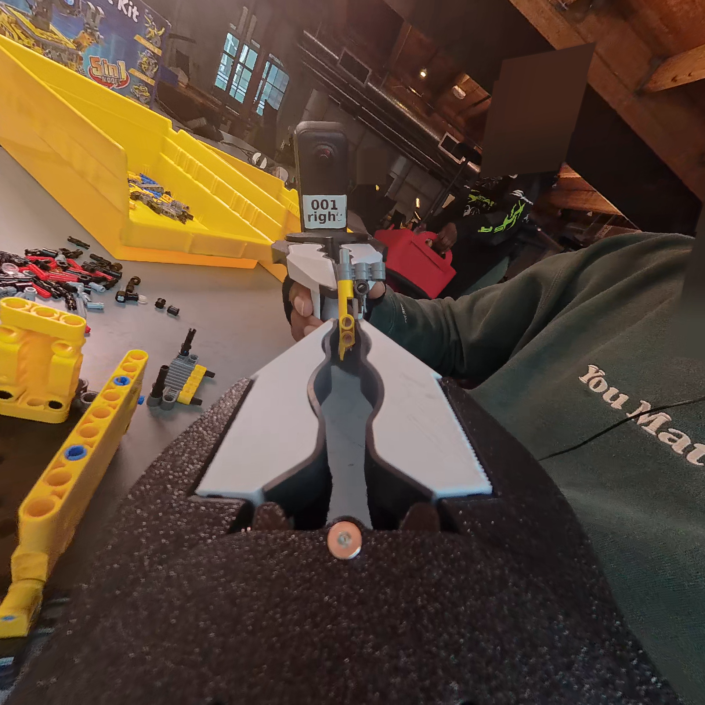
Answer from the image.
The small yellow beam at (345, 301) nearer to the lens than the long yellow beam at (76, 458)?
no

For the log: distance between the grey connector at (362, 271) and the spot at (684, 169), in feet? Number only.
17.6

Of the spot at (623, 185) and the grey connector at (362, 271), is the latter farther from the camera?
no

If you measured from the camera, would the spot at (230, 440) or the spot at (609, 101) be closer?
spot at (230, 440)

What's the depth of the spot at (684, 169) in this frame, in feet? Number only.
11.1

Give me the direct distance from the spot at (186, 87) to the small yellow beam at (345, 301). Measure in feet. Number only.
14.9

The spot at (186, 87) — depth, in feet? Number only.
10.5

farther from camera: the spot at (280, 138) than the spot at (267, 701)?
yes

